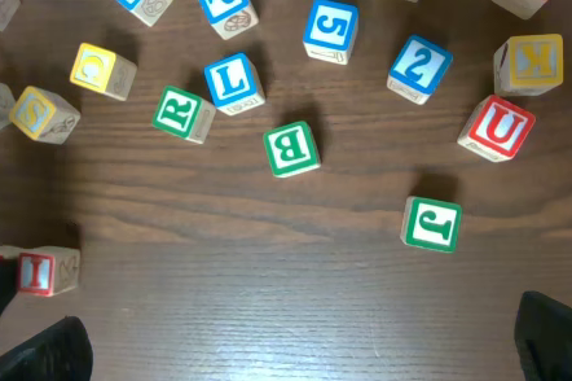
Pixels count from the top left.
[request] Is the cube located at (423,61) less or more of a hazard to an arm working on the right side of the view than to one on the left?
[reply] more
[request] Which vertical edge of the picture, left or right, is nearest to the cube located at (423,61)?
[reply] right
